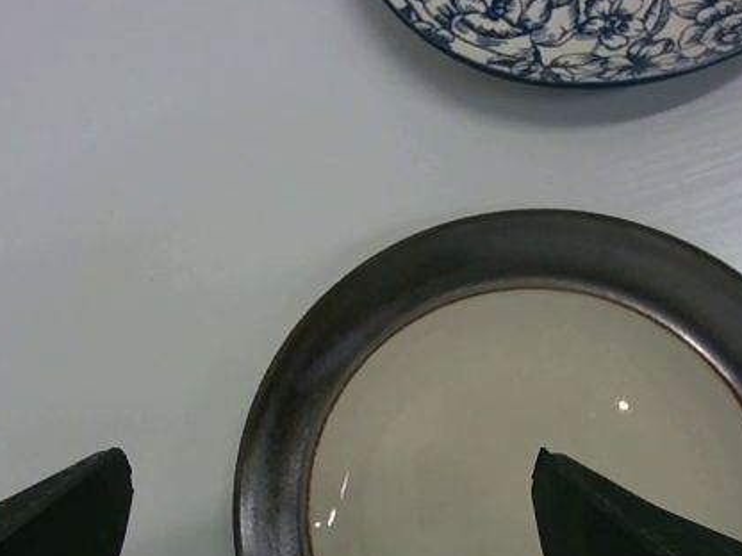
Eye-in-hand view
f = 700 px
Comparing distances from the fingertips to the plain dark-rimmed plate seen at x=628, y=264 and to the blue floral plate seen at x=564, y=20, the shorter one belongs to the plain dark-rimmed plate.
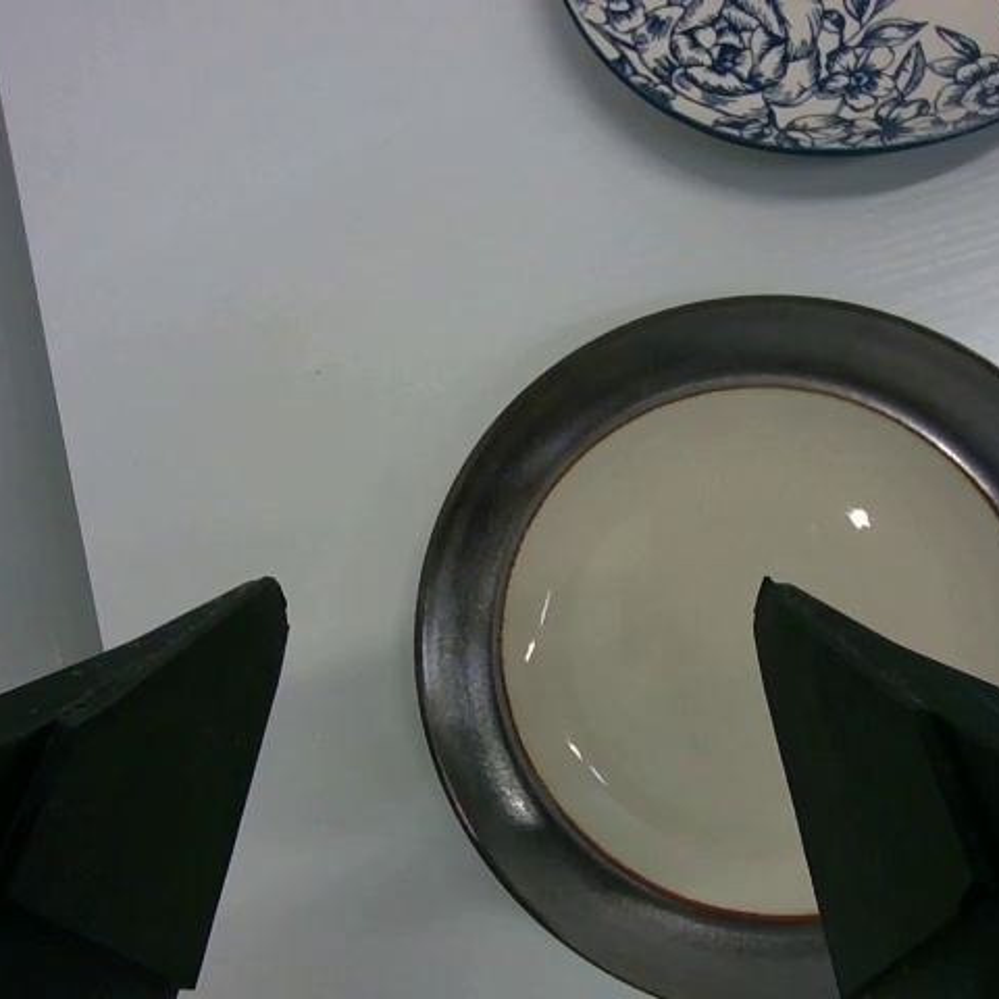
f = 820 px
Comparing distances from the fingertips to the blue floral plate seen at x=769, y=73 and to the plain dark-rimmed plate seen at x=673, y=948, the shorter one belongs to the plain dark-rimmed plate.
